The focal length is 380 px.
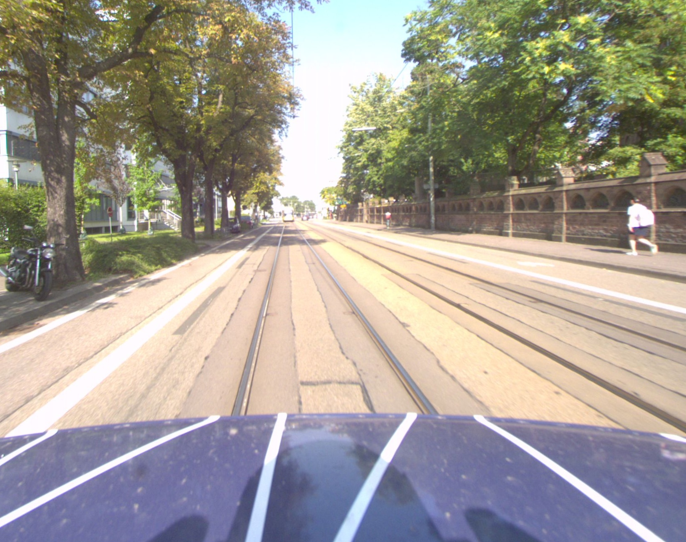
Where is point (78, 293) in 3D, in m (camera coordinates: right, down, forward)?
(-5.98, 0.55, 7.95)

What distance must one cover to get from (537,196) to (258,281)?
13503 millimetres

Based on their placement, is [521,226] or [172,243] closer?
[172,243]

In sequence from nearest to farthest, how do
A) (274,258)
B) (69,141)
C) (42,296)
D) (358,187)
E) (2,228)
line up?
(42,296), (69,141), (274,258), (2,228), (358,187)

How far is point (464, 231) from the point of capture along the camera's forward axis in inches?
957

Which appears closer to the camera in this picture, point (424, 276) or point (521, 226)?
point (424, 276)

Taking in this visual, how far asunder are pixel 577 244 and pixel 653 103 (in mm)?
6929

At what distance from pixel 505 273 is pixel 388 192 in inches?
1557

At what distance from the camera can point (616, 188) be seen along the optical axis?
13590 mm

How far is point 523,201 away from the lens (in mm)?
18410

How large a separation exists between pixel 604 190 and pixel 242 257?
12703 mm

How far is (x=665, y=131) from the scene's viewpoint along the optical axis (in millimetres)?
22230

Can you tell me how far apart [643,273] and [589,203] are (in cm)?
563

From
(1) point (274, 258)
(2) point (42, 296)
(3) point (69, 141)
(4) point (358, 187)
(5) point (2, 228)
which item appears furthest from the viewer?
(4) point (358, 187)

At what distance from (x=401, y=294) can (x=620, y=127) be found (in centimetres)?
2247

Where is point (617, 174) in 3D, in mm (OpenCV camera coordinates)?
(13965, -5157, 21946)

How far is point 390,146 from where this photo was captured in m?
44.9

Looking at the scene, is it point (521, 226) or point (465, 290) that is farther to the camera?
point (521, 226)

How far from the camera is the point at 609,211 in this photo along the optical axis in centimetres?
1405

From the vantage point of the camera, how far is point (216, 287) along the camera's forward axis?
8.66 meters

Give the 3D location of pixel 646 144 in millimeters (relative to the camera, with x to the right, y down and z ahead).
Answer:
(15320, -6614, 21758)

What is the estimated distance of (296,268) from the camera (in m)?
11.8

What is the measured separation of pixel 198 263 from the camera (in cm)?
1335
